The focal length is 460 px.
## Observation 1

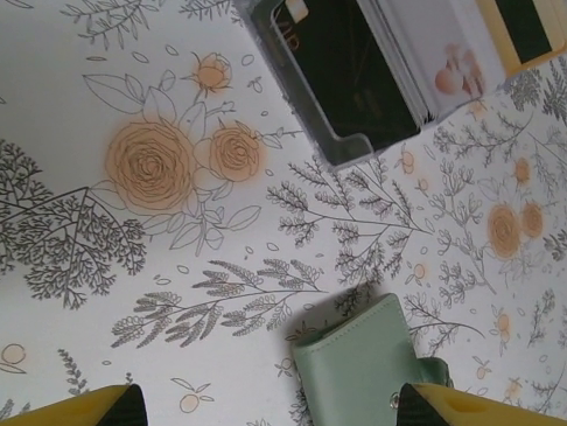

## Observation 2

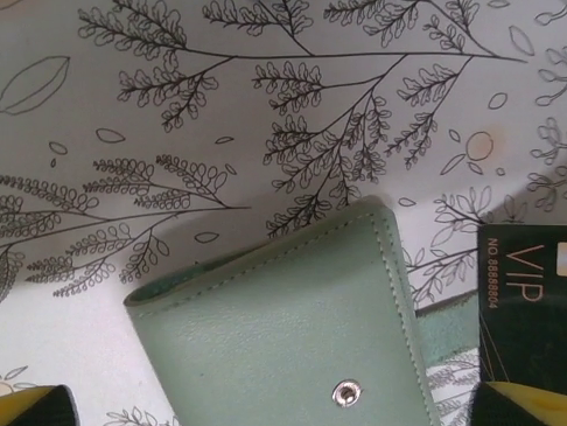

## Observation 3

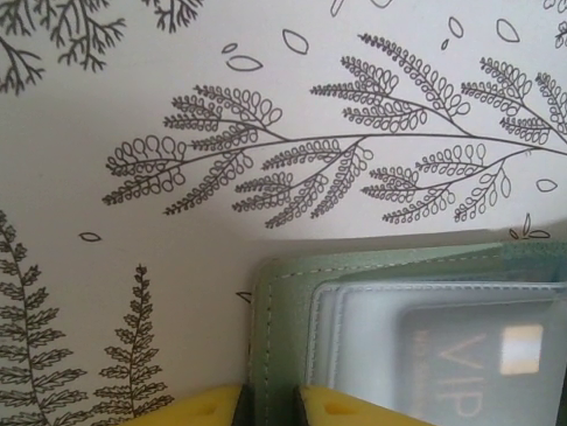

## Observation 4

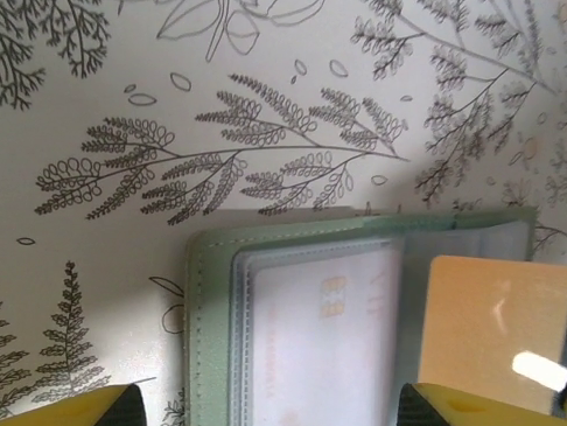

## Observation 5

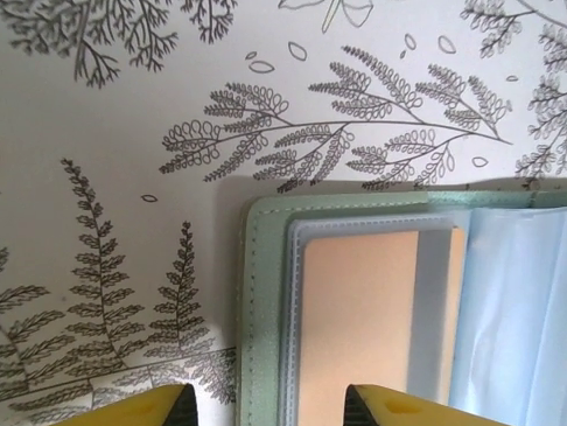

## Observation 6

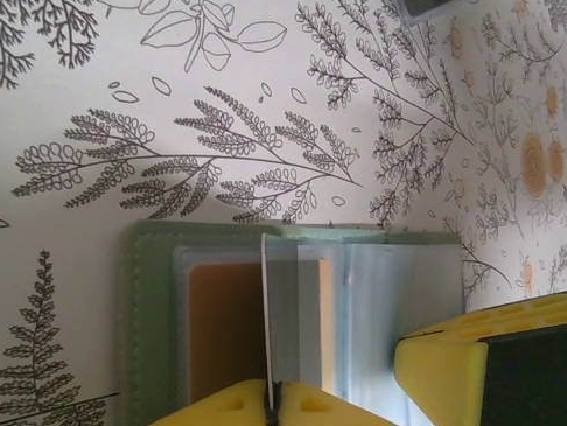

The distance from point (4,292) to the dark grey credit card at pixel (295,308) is 0.08 metres.
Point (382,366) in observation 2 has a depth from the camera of 0.14 metres.
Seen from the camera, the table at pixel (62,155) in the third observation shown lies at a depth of 0.07 metres.
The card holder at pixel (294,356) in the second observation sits 0.13 metres from the camera.
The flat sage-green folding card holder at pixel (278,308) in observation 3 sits 0.09 metres from the camera.
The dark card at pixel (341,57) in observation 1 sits 0.22 metres from the camera.
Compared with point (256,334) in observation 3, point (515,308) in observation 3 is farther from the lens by 0.02 metres.
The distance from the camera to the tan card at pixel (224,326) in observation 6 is 0.12 metres.
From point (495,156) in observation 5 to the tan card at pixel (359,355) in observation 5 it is 0.08 metres.
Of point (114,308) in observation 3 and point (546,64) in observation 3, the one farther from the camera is point (546,64) in observation 3.
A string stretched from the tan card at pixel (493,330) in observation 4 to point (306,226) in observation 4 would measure 0.06 metres.
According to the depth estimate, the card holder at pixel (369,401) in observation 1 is 0.23 metres from the camera.
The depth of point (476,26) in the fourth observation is 0.16 metres.
